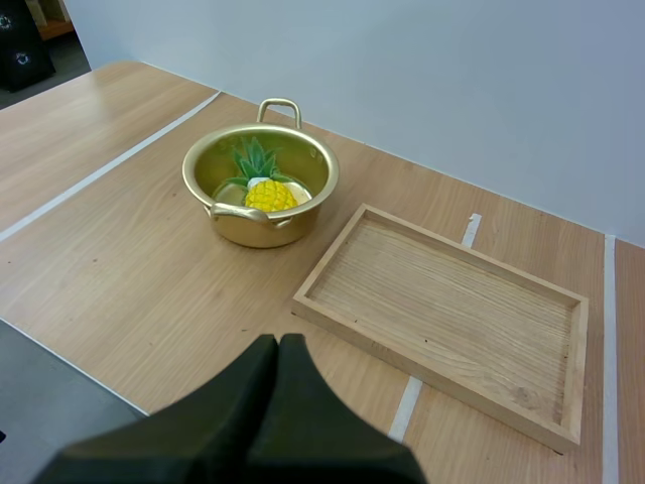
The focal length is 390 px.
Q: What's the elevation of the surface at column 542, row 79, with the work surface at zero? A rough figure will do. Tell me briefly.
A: Its height is 16 centimeters.
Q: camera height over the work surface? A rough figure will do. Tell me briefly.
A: The camera is at 33 centimeters.
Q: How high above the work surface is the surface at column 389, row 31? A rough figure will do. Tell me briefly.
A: Its height is 16 centimeters.
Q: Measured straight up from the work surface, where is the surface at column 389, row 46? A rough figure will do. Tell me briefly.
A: Its height is 14 centimeters.
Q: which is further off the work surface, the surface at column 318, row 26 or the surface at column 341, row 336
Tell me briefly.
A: It's the surface at column 318, row 26.
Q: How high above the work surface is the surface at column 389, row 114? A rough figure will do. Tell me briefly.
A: Its height is 6 centimeters.
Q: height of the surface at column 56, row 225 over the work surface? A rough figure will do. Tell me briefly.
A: It's 0 centimeters up.
